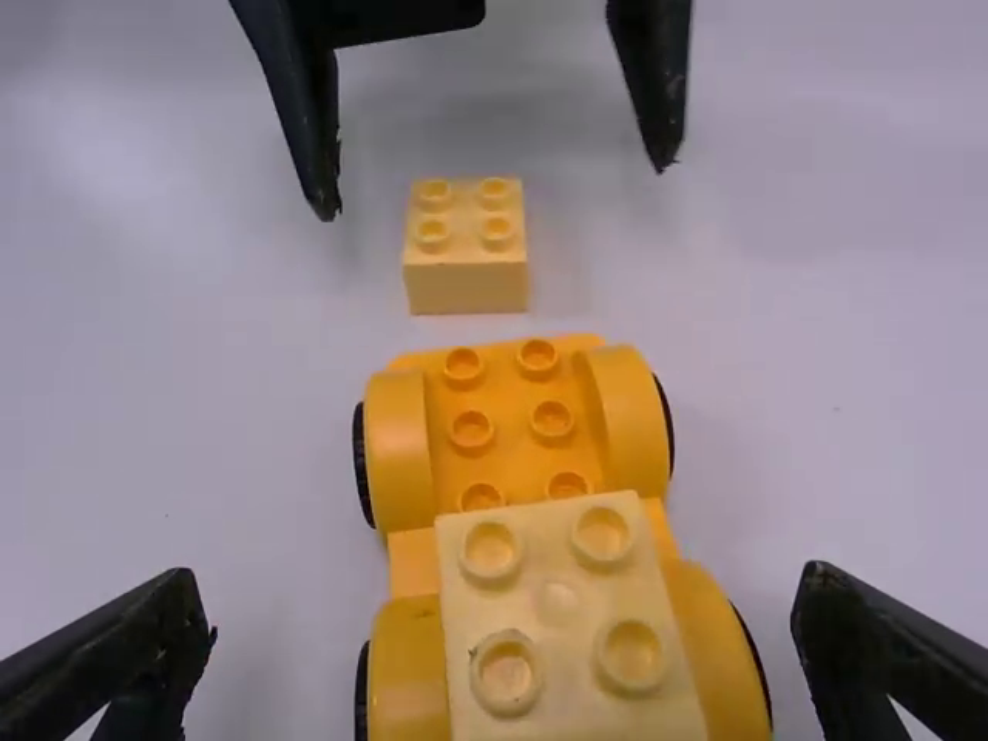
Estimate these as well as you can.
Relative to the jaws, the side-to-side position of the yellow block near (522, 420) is 0.5 cm to the right.
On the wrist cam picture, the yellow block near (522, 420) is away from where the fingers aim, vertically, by 1.1 cm up.
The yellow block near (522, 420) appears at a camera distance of 12.3 cm.
